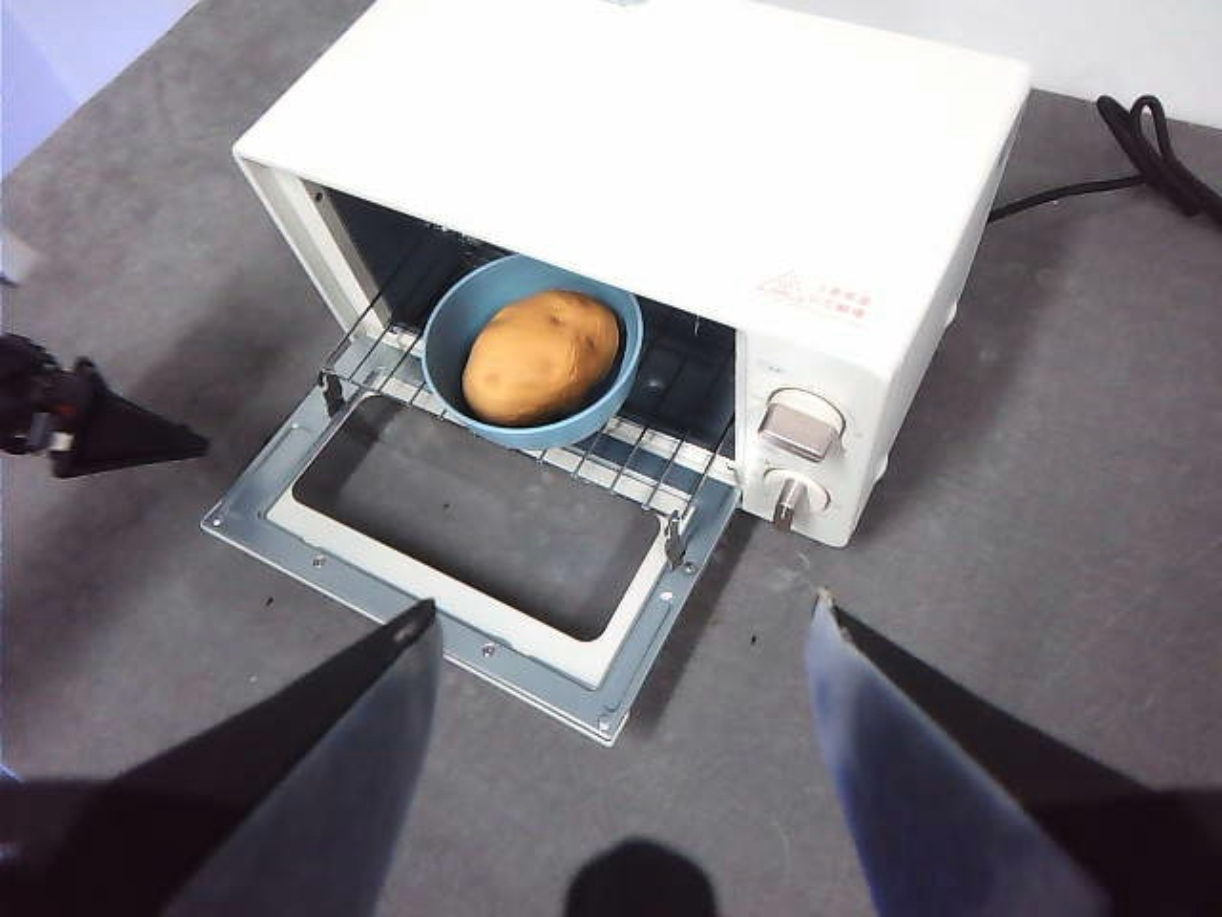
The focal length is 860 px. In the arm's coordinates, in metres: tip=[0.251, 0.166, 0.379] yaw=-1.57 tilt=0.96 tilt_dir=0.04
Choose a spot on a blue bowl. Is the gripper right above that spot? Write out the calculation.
Blue bowl: at (461, 318)
Going straight down, the gripper lands at: (659, 910)
Error right in the image ~ -0.103 m
Error up in the image ~ 0.272 m
Image right, in the arm's axes = (cos(yaw), sin(yaw)) = (cos(-1.57), sin(-1.57)) = (0.001, -1.000)
Image up, in the arm's axes = (-sin(yaw), cos(yaw)) = (1.000, 0.001)
Move = error right * image right + error up * image up = -0.103 * (0.001, -1.000) + 0.272 * (1.000, 0.001) = (0.272, 0.103) m
New position = tip + move = (0.251, 0.166) + (0.272, 0.103) = (0.523, 0.269) m
Distance to move = sqrt(0.272**2 + 0.103**2) = 0.291 m
Lined up (within 0.02 m)? 0.291 >= 0.02, so no
